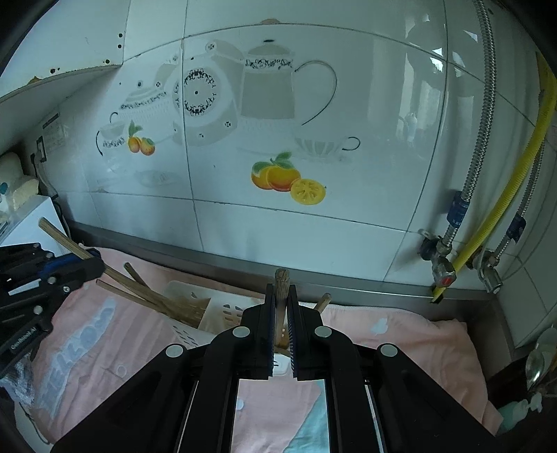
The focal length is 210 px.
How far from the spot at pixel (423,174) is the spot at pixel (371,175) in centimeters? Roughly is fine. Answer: 7 centimeters.
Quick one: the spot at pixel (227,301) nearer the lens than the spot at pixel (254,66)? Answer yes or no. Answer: No.
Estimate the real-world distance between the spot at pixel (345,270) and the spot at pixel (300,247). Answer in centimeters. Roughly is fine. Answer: 9 centimeters.
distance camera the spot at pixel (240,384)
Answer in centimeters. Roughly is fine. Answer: 29 centimeters.
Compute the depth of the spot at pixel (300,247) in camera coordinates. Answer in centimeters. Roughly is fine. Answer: 33 centimeters.
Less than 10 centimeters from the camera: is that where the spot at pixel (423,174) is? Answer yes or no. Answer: No.
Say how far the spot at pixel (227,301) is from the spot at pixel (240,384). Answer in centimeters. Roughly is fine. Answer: 15 centimeters.
